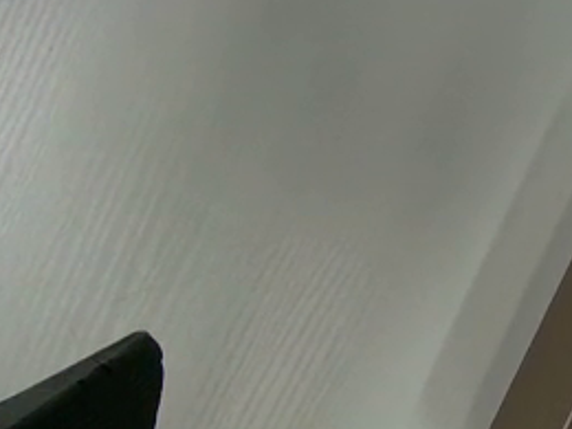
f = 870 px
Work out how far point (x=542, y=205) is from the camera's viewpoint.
389 millimeters
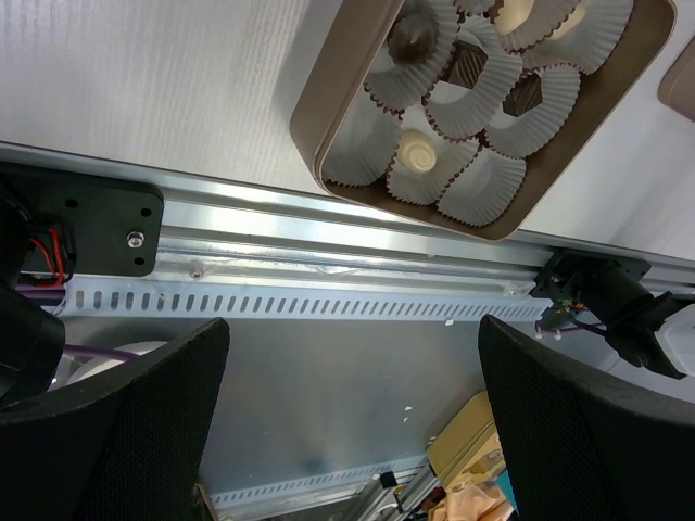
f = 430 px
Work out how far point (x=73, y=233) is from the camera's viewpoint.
264 millimeters
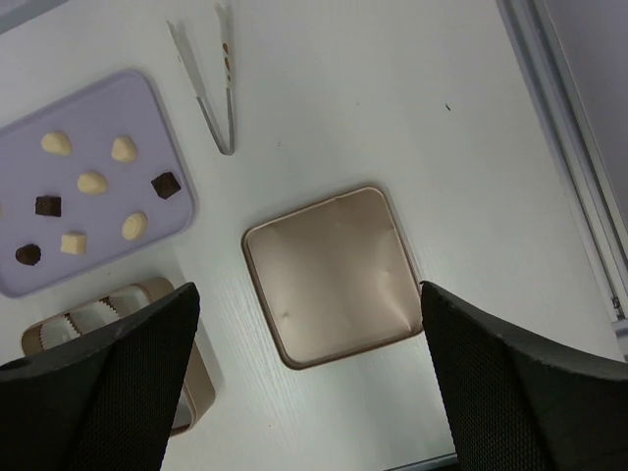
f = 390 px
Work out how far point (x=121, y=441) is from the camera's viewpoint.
89 millimeters
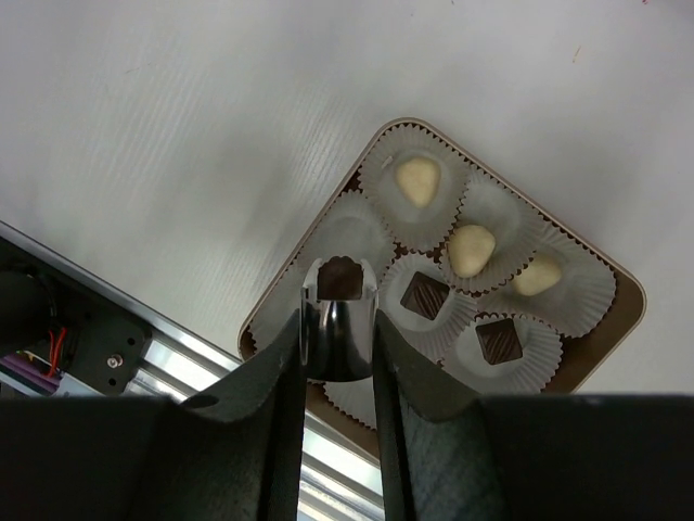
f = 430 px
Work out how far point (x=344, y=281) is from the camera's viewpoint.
124 millimeters
